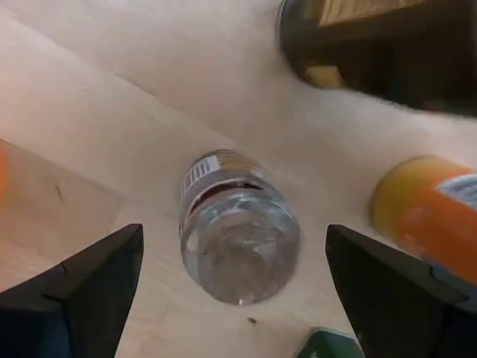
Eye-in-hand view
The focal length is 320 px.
To avoid the orange jar @ (451,224), the gripper should sidestep left.
Pushing the dark jar @ (382,50) to the orange jar @ (451,224) moves it, in depth from the camera, farther
To come in line with the gripper, the dark jar @ (382,50) has to travel across the image to the left.
the on-screen vertical direction for getting the orange jar @ (451,224) to the dark jar @ (382,50) is up
